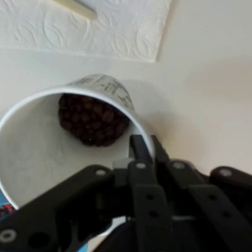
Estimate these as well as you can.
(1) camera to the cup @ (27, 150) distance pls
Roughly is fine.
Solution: 17 centimeters
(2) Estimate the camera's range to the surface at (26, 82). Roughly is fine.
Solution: 31 centimeters
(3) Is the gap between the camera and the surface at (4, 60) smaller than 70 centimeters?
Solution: yes
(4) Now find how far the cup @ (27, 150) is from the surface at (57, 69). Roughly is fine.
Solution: 16 centimeters
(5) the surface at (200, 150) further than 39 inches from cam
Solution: no
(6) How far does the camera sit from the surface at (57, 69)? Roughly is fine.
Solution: 31 centimeters
